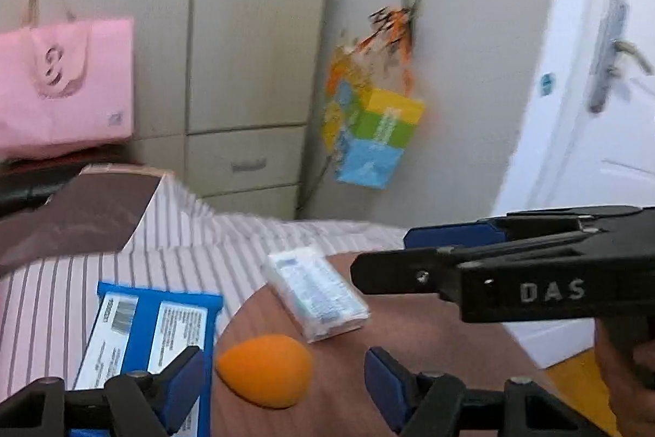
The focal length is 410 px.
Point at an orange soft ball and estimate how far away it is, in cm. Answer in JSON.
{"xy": [269, 369], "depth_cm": 20.8}
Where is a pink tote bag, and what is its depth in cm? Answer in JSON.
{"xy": [57, 84], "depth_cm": 64.7}
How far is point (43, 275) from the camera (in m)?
0.277
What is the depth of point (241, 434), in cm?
20.2
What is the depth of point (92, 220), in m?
0.396
